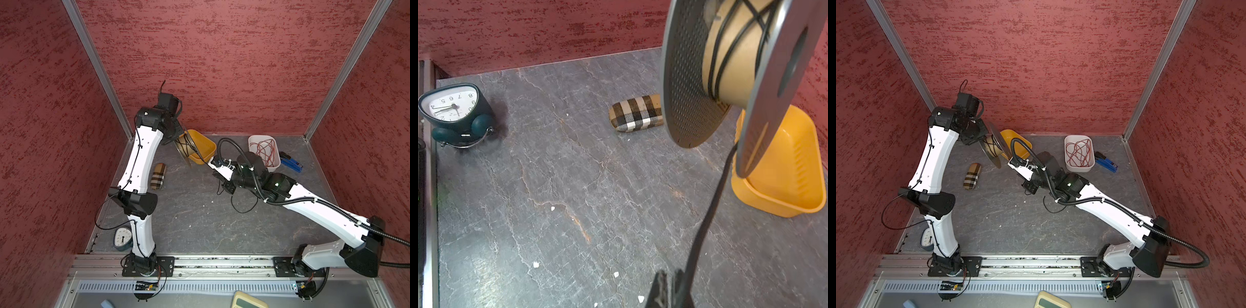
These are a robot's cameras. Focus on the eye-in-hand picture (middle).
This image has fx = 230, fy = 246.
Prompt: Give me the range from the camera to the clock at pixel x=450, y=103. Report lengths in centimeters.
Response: 43.5 cm

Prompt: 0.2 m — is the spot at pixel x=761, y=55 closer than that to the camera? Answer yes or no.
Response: Yes

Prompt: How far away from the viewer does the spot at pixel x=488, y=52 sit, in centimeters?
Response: 58.7 cm

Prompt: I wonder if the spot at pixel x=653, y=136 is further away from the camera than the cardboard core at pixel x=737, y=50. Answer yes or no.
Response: Yes

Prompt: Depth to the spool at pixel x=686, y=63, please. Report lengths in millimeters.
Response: 169 mm

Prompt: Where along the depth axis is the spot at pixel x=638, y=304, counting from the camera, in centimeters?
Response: 32.6 cm

